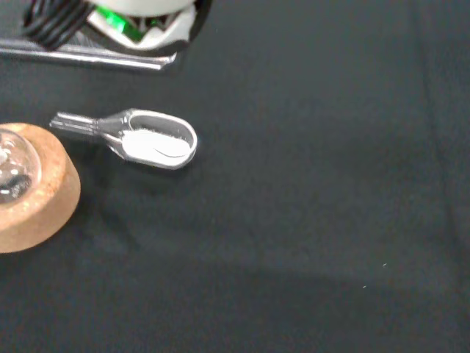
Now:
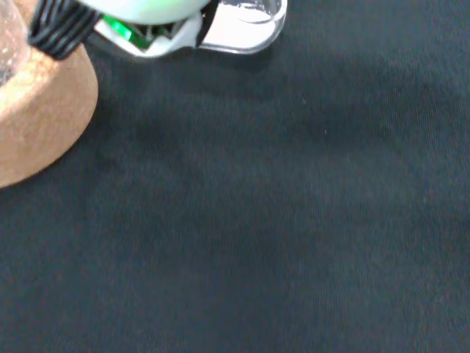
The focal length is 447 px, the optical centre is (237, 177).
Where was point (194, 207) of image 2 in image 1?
[134, 265]
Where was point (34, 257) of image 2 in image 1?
[42, 293]
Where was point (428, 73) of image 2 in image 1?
[276, 186]
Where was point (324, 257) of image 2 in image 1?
[202, 295]
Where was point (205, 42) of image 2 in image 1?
[148, 160]
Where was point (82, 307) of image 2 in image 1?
[69, 321]
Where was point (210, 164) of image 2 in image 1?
[145, 239]
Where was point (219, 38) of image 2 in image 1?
[157, 158]
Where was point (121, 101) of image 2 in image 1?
[95, 197]
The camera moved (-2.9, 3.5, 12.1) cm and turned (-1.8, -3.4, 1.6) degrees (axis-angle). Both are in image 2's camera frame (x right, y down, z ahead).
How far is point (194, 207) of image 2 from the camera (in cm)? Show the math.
Match in image 1: (134, 265)
Lens distortion: small
Corrected for the turn = (134, 265) rotated by (1.8, 3.4, -1.6) degrees = (164, 252)
Shift in y = 252 - 207 = 45 px
Pixels from centre = 252 - 177 = 75 px
Depth = (focal length * move down - pixels from centre * move ahead) / shift = (447 * 3.5 - 75 * 12.1) / 45 = (1564.5 - 907.5) / 45 = 657 / 45 = 14.6 cm
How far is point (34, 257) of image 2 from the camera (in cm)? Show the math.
Match in image 1: (42, 293)
Lens distortion: small
Corrected for the turn = (42, 293) rotated by (1.8, 3.4, -1.6) degrees = (77, 280)
Shift in x = 77 - 34 = 43 px
Pixels from centre = 77 - 237 = -160 px
Depth = (focal length * move right - pixels from centre * move ahead) / shift = (447 * (-2.9) - (-160) * 12.1) / 43 = (-1296.3 - (-1936)) / 43 = 639.7 / 43 = 14.9 cm
